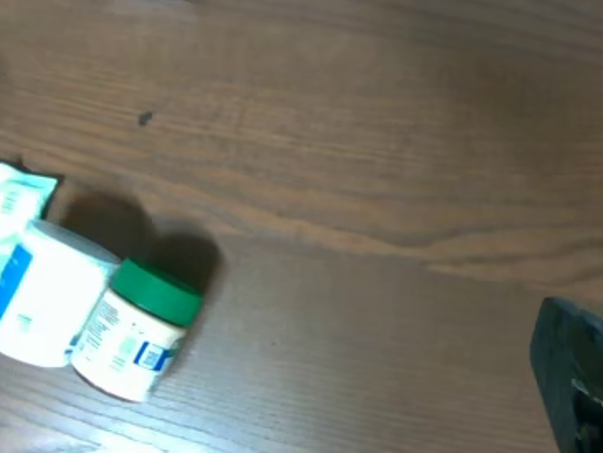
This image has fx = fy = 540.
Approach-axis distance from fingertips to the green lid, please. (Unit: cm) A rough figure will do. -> 23cm.
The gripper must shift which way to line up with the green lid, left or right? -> Left.
